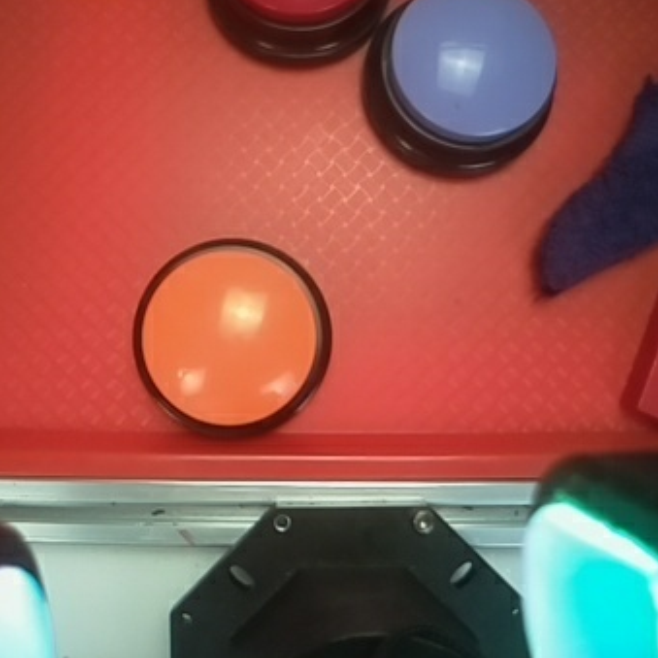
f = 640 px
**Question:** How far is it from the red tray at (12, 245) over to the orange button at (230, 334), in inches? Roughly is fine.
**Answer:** I get 5 in.

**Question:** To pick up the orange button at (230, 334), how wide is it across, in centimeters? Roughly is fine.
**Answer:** 8 cm, roughly.

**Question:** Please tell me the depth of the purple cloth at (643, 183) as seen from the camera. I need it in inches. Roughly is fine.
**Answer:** Close to 11 in.

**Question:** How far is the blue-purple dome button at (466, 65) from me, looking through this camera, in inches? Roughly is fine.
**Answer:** About 11 in from the camera.

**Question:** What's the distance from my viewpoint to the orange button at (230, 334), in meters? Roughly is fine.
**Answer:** The orange button at (230, 334) sits about 0.26 m away.

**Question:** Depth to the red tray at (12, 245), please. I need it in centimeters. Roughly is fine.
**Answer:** It's about 29 cm away.

